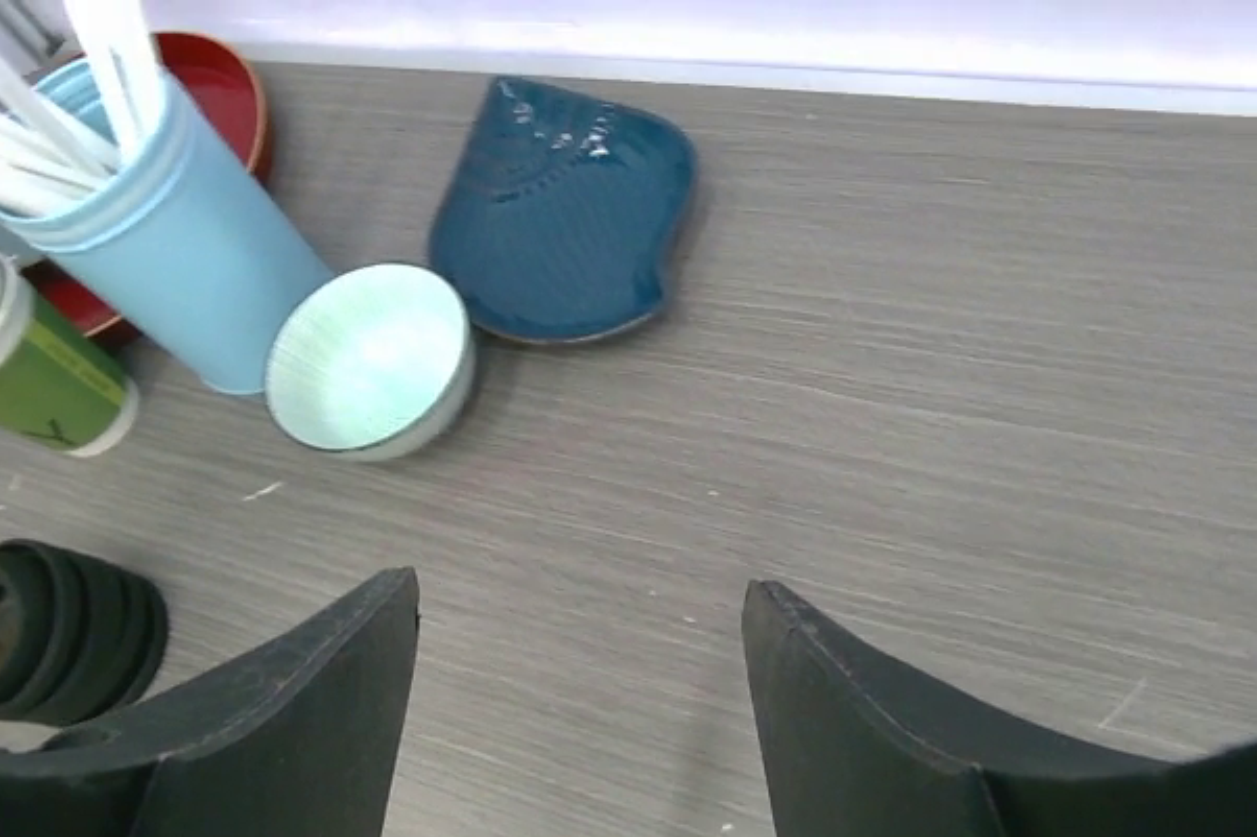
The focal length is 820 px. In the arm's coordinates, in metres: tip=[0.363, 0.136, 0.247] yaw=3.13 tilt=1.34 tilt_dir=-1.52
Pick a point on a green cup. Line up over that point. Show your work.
Green cup: pixel (30, 374)
Where the gripper would land: (713, 774)
Gap right in the picture ≈ -0.346 m
Gap up in the picture ≈ 0.203 m
Picture right, in the arm's axes = (cos(yaw), sin(yaw)) = (cos(3.13), sin(3.13)) = (-1.000, 0.012)
Picture up, in the arm's axes = (-sin(yaw), cos(yaw)) = (-0.012, -1.000)
Move = gap right · picture right + gap up · picture up = -0.346 · (-1.000, 0.012) + 0.203 · (-0.012, -1.000) = (0.344, -0.207) m
Goal = tip + move = (0.363, 0.136) + (0.344, -0.207) = (0.707, -0.071) m
Distance to move = √(0.344² + (-0.207)²) = 0.401 m
Lined up to begin with (within 0.02 m)? 0.401 ≥ 0.02, so no
